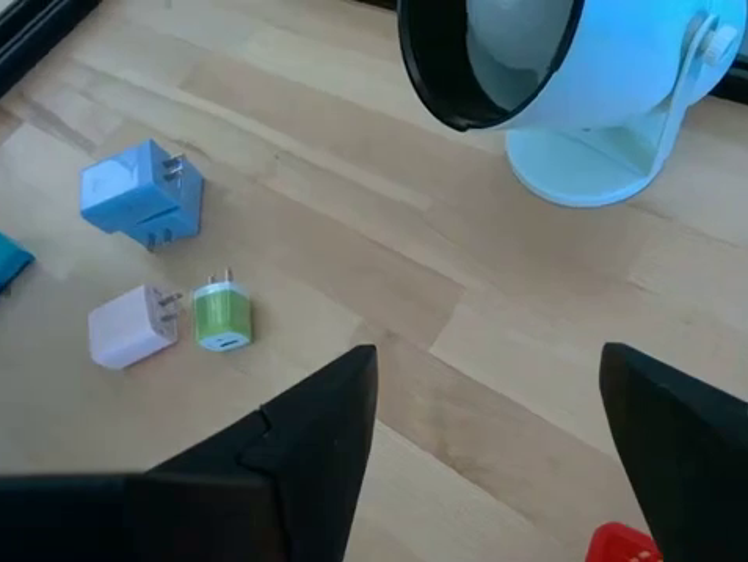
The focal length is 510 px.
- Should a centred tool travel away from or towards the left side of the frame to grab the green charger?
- towards
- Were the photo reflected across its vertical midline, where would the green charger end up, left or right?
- right
